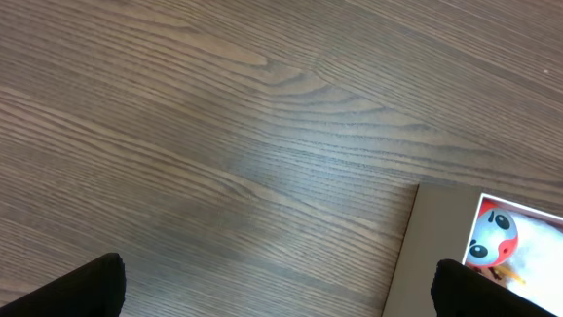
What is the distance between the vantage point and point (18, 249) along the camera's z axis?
0.961 feet

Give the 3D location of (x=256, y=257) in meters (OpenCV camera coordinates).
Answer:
(-0.025, 0.100, 0.318)

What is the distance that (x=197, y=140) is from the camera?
0.313m

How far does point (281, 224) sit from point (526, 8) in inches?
14.47

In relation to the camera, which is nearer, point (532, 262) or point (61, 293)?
point (61, 293)

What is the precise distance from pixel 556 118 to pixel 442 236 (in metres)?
0.224

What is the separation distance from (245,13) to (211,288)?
278mm

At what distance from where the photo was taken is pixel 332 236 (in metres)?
0.327

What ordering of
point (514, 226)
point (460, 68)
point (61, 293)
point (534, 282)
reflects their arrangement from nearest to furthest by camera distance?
1. point (61, 293)
2. point (514, 226)
3. point (534, 282)
4. point (460, 68)

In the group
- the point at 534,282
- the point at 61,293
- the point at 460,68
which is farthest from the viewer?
the point at 460,68

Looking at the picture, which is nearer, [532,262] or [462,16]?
[532,262]

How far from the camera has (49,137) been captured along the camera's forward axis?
29.7 cm

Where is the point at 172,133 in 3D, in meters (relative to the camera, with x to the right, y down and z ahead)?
(-0.107, -0.025, 0.310)

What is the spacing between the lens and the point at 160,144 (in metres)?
0.309

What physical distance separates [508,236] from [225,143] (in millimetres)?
259

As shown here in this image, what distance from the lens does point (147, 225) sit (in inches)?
12.06

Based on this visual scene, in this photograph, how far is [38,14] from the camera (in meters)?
0.298

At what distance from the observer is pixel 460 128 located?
0.345m

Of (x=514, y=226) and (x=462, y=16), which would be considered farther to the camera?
(x=462, y=16)

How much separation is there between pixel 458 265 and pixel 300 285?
259mm

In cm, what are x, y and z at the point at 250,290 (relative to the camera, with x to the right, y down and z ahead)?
(-3.1, 13.2, 31.7)

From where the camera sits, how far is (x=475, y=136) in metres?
0.347

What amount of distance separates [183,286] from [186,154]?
0.424 feet
